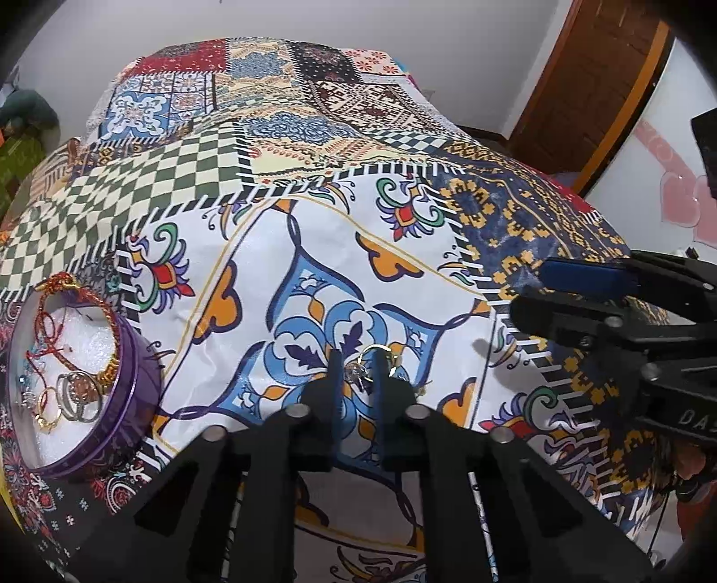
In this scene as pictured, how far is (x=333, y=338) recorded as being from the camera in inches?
5.08

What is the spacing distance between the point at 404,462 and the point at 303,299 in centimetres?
8.5

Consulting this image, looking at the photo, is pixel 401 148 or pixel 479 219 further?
pixel 401 148

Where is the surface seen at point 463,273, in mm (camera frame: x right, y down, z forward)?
(63, -9, 159)

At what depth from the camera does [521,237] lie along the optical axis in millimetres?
161

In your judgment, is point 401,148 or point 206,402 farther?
point 401,148

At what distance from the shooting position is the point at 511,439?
0.061 meters

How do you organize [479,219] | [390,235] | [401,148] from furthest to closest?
[401,148], [479,219], [390,235]

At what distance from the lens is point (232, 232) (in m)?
0.121

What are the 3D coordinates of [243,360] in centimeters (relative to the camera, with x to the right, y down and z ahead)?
(-5.2, 3.2, 11.3)

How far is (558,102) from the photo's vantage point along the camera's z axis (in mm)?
1121

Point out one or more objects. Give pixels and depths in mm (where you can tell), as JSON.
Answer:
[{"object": "red-and-gold braided bracelet", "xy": [108, 328]}, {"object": "patchwork-print bedspread", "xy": [314, 189], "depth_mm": 147}]

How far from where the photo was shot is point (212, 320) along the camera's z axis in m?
0.114

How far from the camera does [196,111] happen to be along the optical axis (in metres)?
0.327

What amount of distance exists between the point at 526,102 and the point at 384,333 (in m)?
2.271

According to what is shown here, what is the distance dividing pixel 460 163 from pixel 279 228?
0.190 m

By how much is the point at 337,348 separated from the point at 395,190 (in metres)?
0.102

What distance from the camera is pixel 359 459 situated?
0.099m
